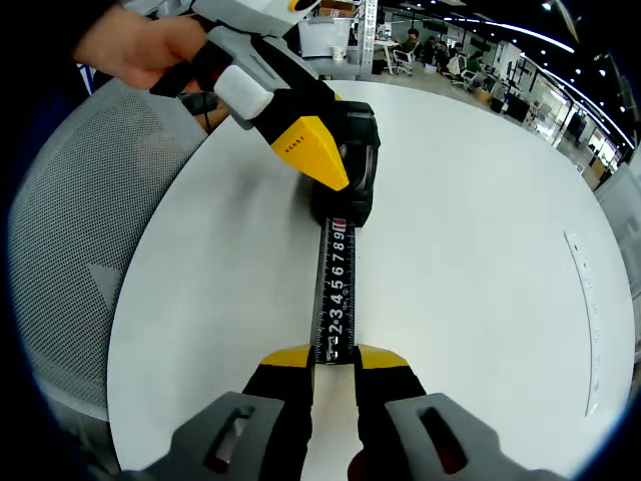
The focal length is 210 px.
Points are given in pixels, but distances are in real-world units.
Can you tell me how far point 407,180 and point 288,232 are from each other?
132 mm

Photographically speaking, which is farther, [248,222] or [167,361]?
[248,222]

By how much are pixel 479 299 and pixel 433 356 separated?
0.206ft

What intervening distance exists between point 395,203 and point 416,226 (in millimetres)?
30

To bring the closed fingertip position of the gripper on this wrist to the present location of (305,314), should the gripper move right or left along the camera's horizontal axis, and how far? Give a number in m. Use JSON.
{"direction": "left", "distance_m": 0.019}

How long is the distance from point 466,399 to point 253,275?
186 millimetres

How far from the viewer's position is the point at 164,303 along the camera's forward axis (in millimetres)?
137

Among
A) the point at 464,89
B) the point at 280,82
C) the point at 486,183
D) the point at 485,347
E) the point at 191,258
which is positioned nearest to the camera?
the point at 280,82

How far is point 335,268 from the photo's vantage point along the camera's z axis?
13.5cm

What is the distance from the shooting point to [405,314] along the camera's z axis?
13.6cm

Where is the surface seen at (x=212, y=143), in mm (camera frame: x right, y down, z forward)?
(-174, -154, 259)

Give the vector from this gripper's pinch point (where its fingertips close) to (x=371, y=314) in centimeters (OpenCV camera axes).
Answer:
(2.5, -1.6, 1.1)

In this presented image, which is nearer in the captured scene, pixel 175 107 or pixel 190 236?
pixel 190 236

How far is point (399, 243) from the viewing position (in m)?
0.165

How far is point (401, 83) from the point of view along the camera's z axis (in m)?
2.597

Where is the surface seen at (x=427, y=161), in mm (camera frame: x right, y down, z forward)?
(119, -102, 224)

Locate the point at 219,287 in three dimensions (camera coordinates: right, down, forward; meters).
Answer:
(-0.084, 0.031, 0.147)

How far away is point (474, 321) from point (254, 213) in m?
0.206

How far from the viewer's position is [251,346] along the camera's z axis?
125mm

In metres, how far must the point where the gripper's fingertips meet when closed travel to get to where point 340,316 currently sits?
0.021

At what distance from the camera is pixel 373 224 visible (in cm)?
17.4

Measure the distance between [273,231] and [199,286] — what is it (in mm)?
77

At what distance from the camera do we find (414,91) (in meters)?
0.383

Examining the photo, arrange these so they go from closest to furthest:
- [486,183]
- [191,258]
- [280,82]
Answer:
[280,82], [191,258], [486,183]

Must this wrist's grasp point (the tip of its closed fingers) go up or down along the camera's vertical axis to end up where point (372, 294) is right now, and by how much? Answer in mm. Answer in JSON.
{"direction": "up", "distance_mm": 28}

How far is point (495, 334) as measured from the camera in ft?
0.396

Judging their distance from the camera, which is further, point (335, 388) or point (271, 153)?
point (271, 153)
